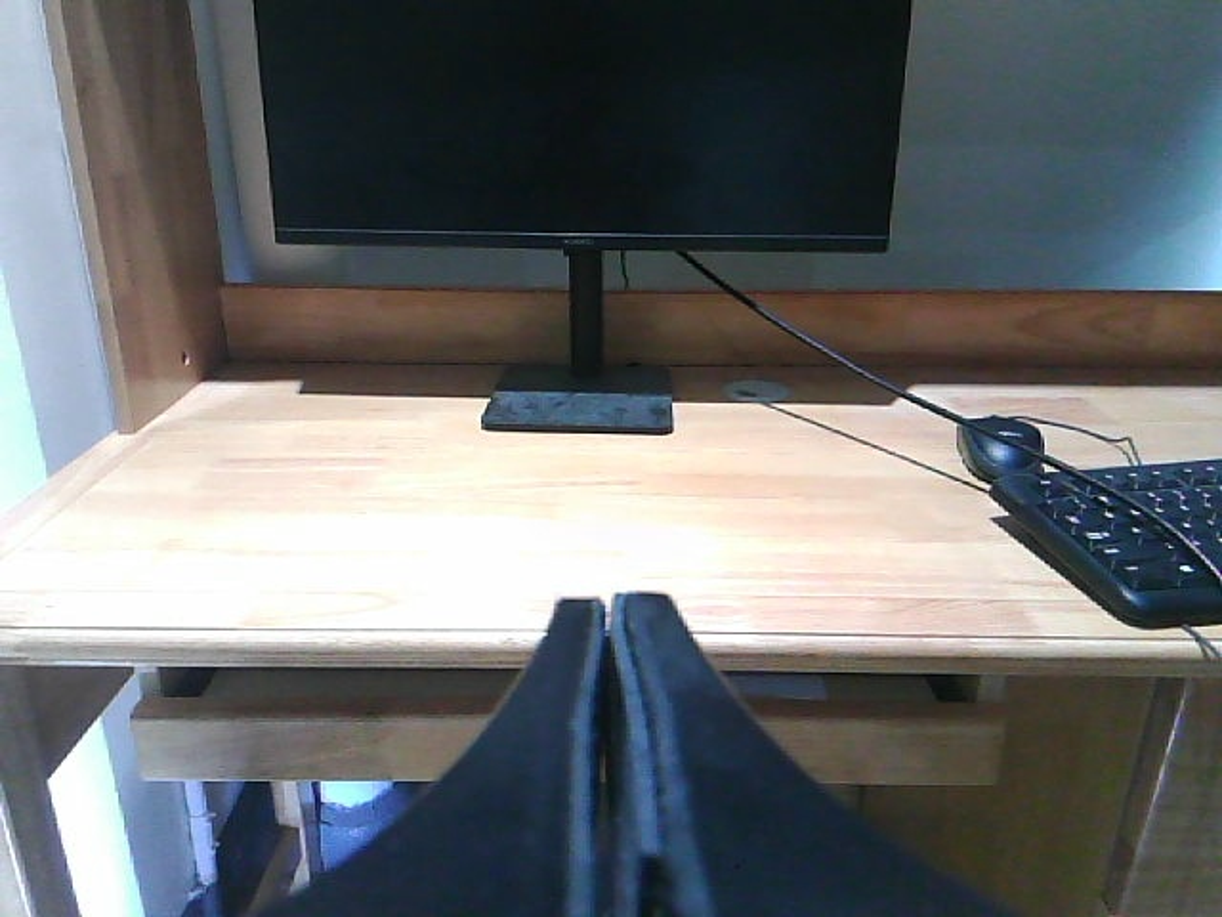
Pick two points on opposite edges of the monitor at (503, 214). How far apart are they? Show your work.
True size ≈ 55.1 cm
Edges: (272, 214), (890, 214)
Size in the image = 890 − 272 = 618 px
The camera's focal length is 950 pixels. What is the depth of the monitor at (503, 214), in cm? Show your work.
Distance from the camera = focal length × true size ÷ size in the image = 950 × 55.1 ÷ 618 = 84.7 cm
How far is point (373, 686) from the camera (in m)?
0.591
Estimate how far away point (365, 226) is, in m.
0.856
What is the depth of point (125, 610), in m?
0.568
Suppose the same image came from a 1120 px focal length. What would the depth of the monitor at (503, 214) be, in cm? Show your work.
Distance from the camera = focal length × true size ÷ size in the image = 1120 × 55.1 ÷ 618 = 99.9 cm
